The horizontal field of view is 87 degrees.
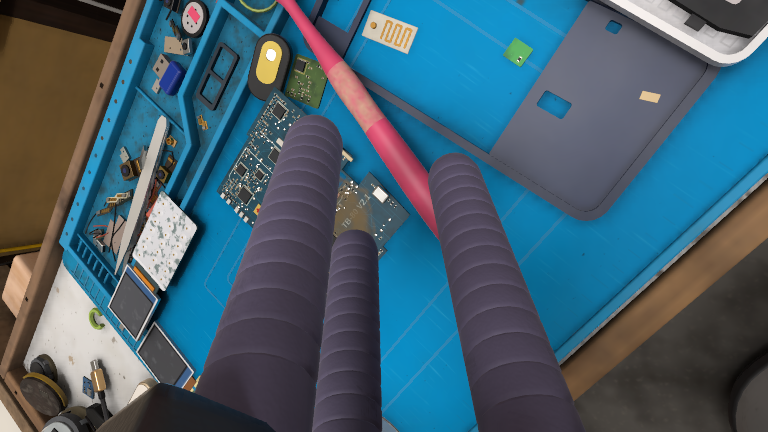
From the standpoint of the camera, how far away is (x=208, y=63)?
236 mm

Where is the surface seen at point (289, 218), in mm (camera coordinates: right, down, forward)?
(-19, 0, 81)

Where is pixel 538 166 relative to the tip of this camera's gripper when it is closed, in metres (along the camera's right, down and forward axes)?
(0.067, -0.008, 0.028)

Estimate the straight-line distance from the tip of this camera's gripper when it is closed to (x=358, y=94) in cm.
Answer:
6.4

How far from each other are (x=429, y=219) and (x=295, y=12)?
117 millimetres

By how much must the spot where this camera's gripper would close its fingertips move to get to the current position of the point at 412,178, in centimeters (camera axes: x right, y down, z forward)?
(1.6, -0.5, 4.1)

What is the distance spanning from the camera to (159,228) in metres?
0.26

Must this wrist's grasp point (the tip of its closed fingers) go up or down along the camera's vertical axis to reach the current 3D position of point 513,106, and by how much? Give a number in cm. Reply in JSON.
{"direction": "up", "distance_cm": 3.4}

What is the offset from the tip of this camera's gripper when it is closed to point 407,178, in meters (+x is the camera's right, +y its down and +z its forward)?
(0.014, -0.005, 0.042)

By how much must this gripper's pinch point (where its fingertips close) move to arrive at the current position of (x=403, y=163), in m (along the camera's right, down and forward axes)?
(0.012, -0.011, 0.042)

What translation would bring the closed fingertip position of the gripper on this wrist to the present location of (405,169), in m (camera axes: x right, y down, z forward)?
(0.013, -0.009, 0.042)

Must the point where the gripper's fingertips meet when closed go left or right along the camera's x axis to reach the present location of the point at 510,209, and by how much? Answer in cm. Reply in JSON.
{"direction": "right", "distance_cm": 5.8}

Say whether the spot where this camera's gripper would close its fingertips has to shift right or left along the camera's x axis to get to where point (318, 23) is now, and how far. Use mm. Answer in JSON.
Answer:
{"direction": "left", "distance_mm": 29}

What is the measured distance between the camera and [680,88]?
0.478ft

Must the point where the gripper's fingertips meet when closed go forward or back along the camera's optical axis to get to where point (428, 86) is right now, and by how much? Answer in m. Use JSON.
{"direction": "forward", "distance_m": 0.045}

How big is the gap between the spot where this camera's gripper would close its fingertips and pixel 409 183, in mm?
45

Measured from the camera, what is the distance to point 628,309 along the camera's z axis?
164 mm

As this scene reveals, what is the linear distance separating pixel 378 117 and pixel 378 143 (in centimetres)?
1.2

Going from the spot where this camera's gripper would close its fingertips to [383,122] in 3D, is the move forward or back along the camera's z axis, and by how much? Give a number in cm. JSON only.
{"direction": "forward", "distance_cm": 4.4}
